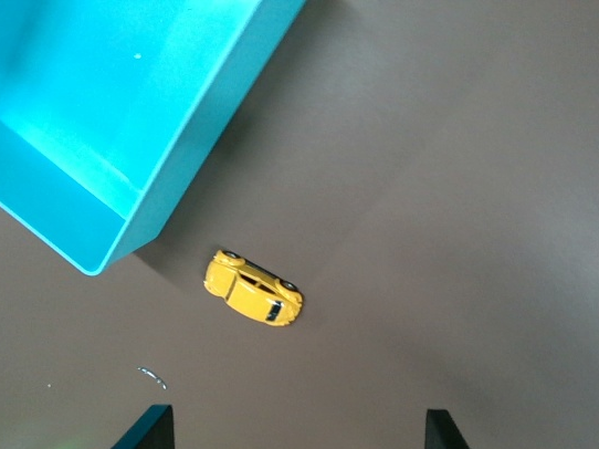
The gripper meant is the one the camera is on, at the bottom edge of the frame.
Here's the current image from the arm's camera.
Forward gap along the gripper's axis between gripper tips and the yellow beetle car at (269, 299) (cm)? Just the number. 26.7
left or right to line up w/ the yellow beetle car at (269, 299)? left
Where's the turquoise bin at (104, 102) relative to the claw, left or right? left
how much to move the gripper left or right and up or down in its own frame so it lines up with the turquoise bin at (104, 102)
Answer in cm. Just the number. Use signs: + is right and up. [-21.9, 21.0]
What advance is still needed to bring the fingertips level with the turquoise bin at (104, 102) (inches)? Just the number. 11.5
